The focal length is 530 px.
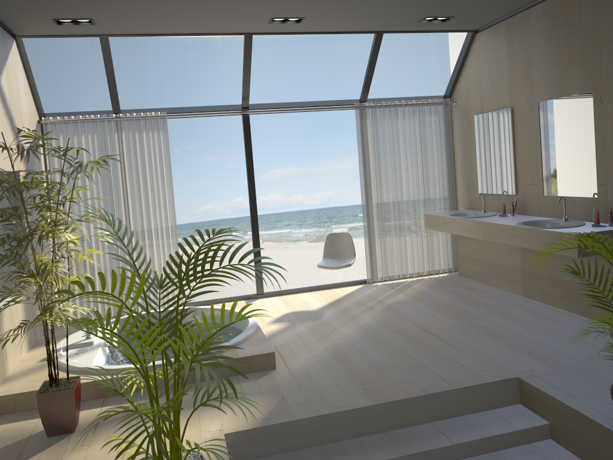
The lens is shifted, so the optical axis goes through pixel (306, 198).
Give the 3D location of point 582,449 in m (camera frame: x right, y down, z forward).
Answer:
(1.47, 1.34, 2.82)

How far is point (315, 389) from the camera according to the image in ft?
11.0

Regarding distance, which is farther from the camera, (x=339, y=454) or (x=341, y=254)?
(x=341, y=254)

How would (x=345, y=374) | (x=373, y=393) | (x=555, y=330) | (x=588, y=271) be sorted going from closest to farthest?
(x=588, y=271), (x=373, y=393), (x=345, y=374), (x=555, y=330)

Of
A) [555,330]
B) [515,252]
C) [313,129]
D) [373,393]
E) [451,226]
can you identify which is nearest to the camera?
[373,393]

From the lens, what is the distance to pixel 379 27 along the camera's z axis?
17.5ft

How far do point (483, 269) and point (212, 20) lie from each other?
3.79 meters

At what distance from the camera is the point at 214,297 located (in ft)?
52.6

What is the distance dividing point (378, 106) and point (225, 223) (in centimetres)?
1065

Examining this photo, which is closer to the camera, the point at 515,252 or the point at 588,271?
the point at 588,271

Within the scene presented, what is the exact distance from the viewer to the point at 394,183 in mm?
6185

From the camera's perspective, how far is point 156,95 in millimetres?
15342

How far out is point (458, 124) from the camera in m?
6.27

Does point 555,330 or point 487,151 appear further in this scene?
point 487,151

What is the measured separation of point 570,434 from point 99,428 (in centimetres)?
264

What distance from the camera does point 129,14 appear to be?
429 centimetres

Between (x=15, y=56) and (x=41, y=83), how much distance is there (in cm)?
1029

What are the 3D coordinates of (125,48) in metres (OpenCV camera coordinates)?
(-5.12, -4.23, 14.97)

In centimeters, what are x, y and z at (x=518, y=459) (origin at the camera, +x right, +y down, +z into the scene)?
(115, 142, 288)

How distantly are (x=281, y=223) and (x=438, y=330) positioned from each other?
39.8 feet

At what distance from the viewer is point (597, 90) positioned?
4.22 m

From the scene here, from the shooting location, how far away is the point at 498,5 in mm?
4869

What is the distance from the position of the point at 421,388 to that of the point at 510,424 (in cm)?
53
